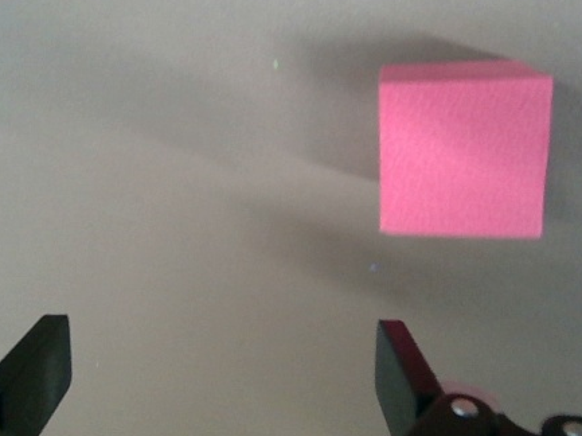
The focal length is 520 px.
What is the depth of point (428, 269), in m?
0.269
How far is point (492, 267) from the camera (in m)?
0.260
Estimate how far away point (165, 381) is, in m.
0.332
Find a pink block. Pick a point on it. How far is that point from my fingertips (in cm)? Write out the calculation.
Where the fingertips would meet: at (224, 347), depth: about 16.4 cm
Pink block: at (465, 124), depth: about 19.1 cm
Ahead = object depth - fingertip depth = 19.1 - 16.4 = 2.7 cm
Right of the fingertips: about 8.7 cm
Down from the fingertips: about -7.2 cm
Total distance = sqrt(ahead^2 + right^2 + down^2) = sqrt(2.7^2 + 8.7^2 + (-7.2)^2) = 11.6 cm
